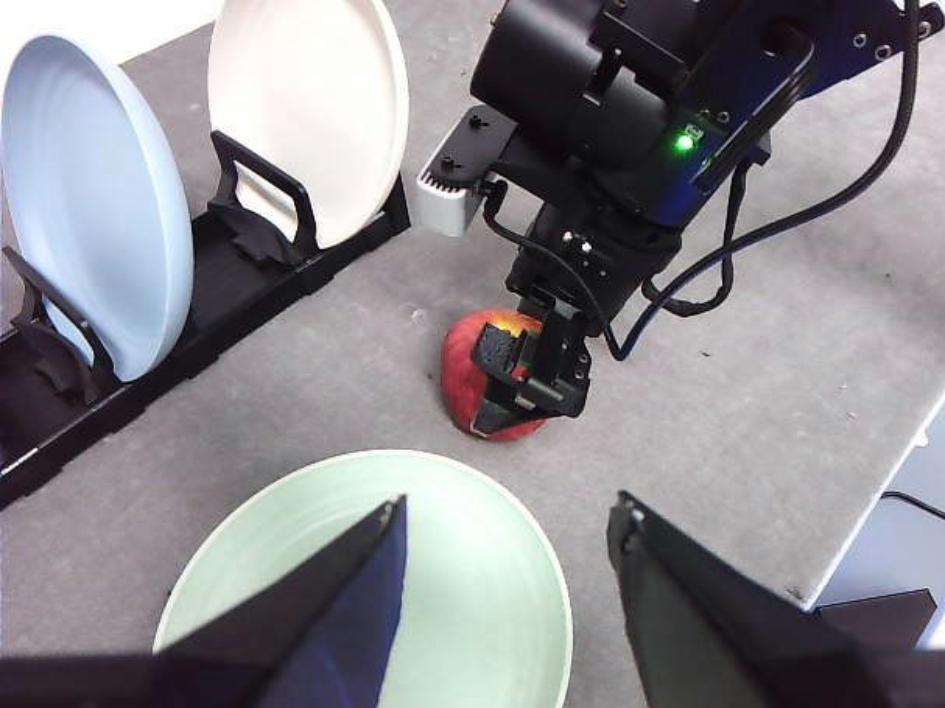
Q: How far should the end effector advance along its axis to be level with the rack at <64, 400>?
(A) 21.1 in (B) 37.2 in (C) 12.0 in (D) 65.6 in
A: C
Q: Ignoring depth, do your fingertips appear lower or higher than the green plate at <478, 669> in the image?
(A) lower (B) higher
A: B
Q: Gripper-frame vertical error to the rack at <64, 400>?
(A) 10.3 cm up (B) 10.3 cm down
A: B
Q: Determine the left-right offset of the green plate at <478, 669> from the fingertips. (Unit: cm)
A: 1.5 cm to the left
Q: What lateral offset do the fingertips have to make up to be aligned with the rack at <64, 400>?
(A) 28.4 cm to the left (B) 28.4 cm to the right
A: A
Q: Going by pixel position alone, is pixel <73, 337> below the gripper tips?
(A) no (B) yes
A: A
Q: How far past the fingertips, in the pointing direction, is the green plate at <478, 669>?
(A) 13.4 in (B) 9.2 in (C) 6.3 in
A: C
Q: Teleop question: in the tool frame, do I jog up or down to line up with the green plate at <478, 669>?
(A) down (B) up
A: A
